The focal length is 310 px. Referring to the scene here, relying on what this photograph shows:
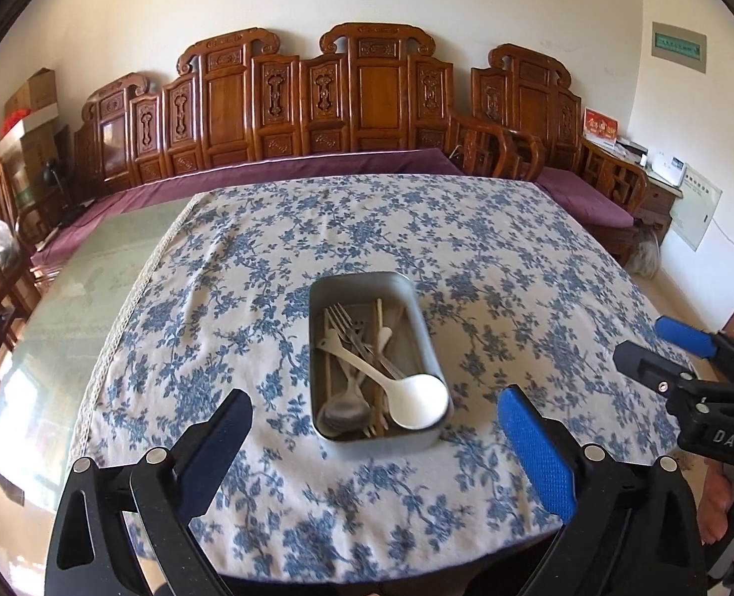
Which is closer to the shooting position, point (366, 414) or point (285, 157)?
point (366, 414)

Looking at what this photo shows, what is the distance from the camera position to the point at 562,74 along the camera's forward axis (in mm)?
1067

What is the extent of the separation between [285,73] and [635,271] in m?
2.148

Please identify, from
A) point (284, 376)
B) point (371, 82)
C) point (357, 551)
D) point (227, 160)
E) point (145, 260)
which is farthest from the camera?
point (227, 160)

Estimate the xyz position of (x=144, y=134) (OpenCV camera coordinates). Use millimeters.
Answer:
(-1138, -834, 1089)

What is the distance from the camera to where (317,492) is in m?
0.234

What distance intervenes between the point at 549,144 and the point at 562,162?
13.7cm

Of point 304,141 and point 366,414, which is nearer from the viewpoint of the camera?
point 366,414

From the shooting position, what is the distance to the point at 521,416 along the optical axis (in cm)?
9.3

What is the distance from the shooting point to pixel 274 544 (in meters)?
0.195

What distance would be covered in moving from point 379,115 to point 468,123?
16.19 inches

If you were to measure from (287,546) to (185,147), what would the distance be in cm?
158.1

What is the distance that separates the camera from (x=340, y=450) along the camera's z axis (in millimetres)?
238

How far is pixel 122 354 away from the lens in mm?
334

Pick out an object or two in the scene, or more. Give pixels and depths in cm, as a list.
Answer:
- blue-flowered cloth (476, 243): 52.8 cm
- metal spoon (346, 409): 27.2 cm
- white plastic spoon (415, 403): 26.9 cm
- grey metal tray (406, 343): 36.4 cm

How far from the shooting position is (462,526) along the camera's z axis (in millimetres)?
209

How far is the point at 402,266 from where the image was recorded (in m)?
0.478

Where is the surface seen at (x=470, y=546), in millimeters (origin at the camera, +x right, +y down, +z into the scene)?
(90, 219, 193)
